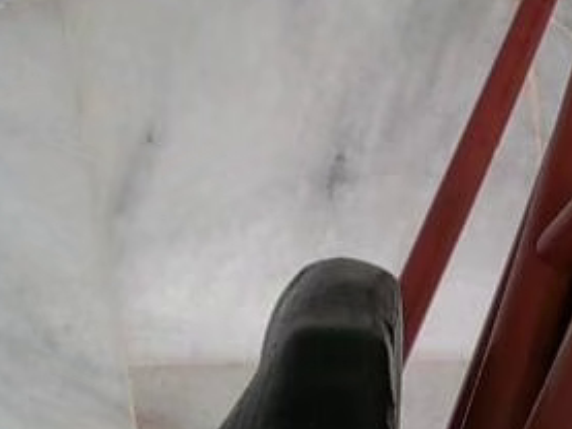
Tell me the distance between the camera and the spot at pixel (x=52, y=392). Report lengths in millimeters. Leave out the unit. 794
The spot at pixel (x=292, y=322) and the spot at pixel (x=193, y=219): distance, in millimeters? Leave out the unit. 638
From where this photo was taken, how far away is the spot at pixel (x=21, y=34), in millimeters? Leave out the unit. 725
Please compute the straight-line distance between the spot at pixel (x=118, y=184) and the spot at pixel (x=21, y=34). Report lengths in millimeters. Leave out the unit. 143
How far does the spot at pixel (x=292, y=322) lie from the point of view of this shot, in millimeters? Leave out the unit. 76
How do the spot at pixel (x=118, y=184) and the spot at pixel (x=556, y=163) compare, which is closer to the camera? spot at pixel (x=556, y=163)
What's the z-distance of the spot at pixel (x=356, y=405) from the camera, in millimeters? Leave out the unit. 63
